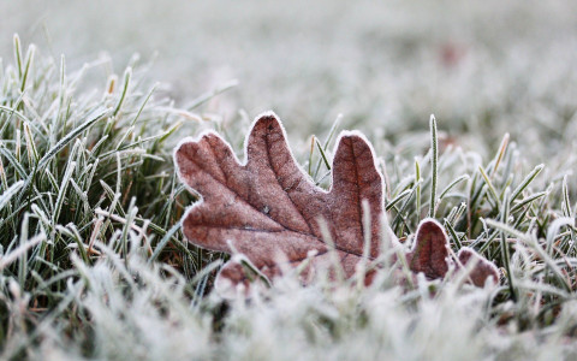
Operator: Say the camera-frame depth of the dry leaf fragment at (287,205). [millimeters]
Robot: around 248 millimetres
